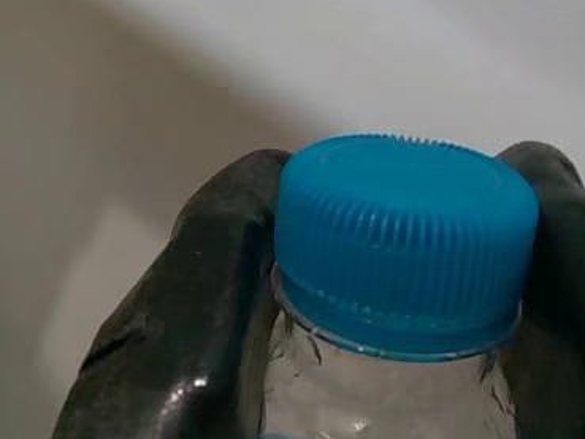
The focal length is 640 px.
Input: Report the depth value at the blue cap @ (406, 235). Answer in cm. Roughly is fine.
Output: 6 cm
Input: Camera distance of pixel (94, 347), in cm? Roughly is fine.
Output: 7 cm
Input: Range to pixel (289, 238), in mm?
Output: 72 mm
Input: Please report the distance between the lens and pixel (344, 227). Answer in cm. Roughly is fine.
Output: 7 cm
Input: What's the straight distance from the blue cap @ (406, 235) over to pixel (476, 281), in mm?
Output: 10 mm
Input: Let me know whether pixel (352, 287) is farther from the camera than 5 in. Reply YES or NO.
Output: NO
